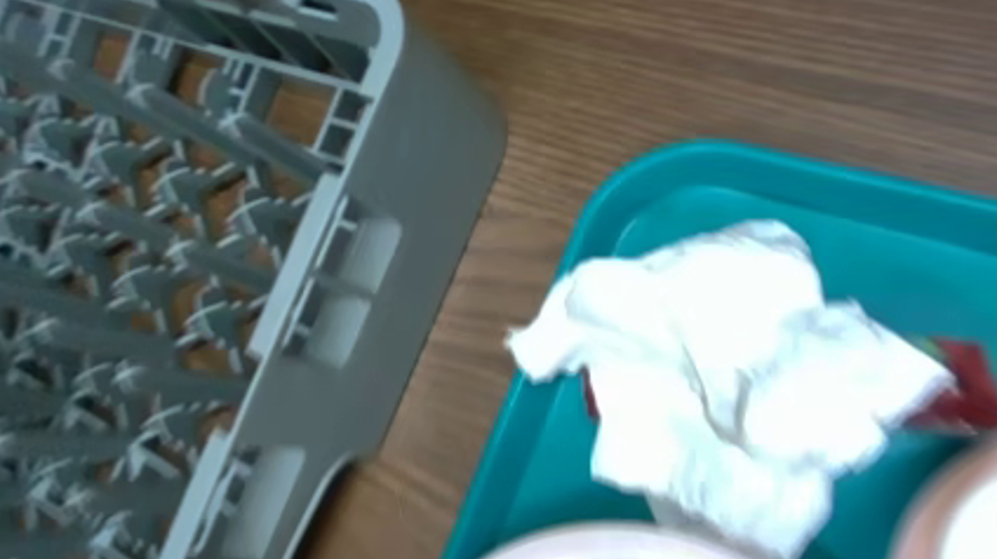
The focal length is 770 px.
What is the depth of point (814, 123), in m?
0.294
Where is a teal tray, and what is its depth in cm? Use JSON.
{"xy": [962, 266], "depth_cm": 26.5}
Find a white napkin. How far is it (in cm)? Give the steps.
Location: (753, 379)
Edges: (590, 261), (831, 478)
Apparent size = sqrt((831 - 590)**2 + (478 - 261)**2) = 324 px
True size ~ 10.2 cm
Depth = focal length * true size / apparent size = 770 * 10.2 / 324 = 24.2 cm
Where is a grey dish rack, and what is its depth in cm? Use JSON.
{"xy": [74, 163], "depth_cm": 43.8}
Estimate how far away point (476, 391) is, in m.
0.333
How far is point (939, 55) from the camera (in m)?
0.280
